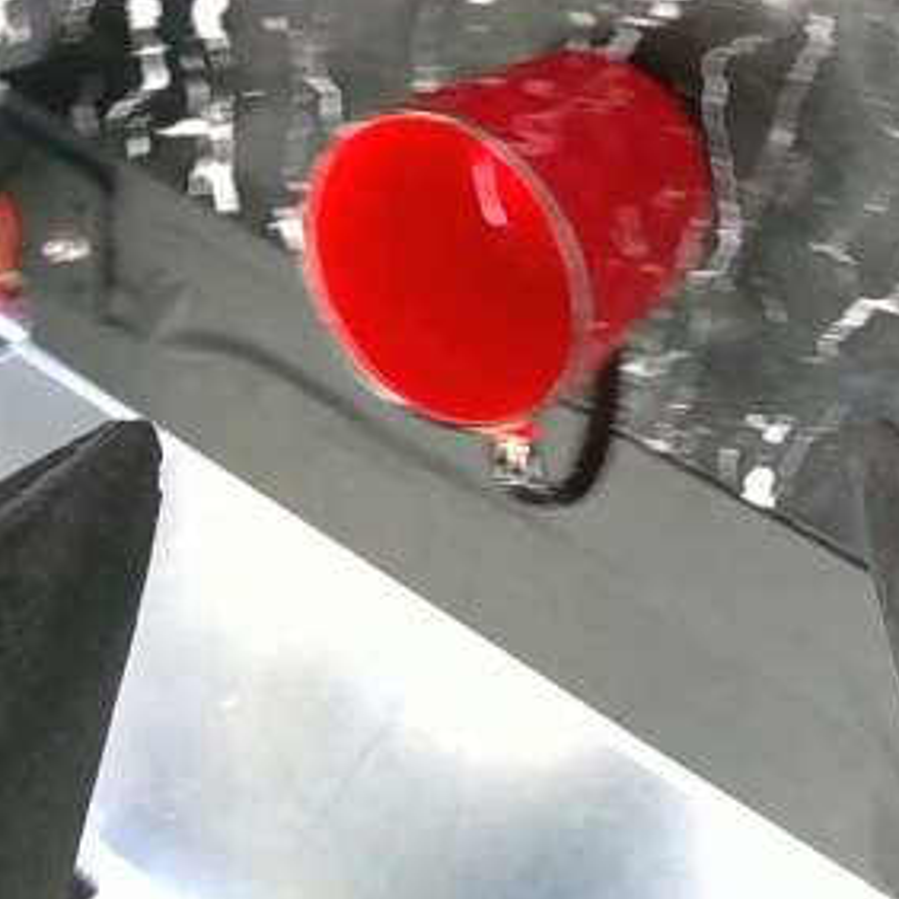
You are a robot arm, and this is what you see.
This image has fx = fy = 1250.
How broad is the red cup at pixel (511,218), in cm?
9.4 centimetres
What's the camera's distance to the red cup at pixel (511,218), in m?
0.393 metres
